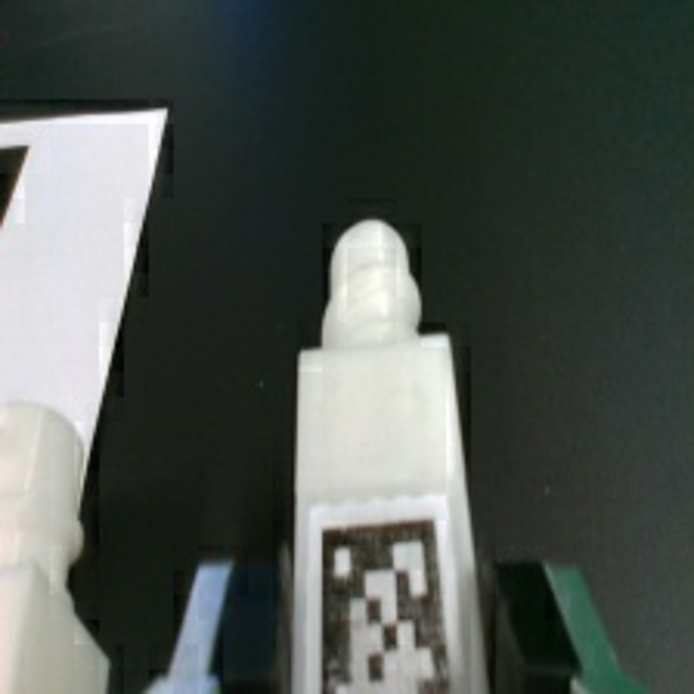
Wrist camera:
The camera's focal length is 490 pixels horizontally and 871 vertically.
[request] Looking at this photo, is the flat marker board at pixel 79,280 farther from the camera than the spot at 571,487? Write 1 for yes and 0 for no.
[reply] 1
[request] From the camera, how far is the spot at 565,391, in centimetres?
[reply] Roughly 13.0 cm from the viewpoint.
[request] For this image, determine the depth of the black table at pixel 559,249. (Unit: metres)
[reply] That's 0.148 m.
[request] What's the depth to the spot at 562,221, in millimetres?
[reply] That's 151 mm.
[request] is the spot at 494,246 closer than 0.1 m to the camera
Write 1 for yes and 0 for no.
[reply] 0
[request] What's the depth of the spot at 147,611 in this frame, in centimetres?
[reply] Estimated at 11.6 cm.
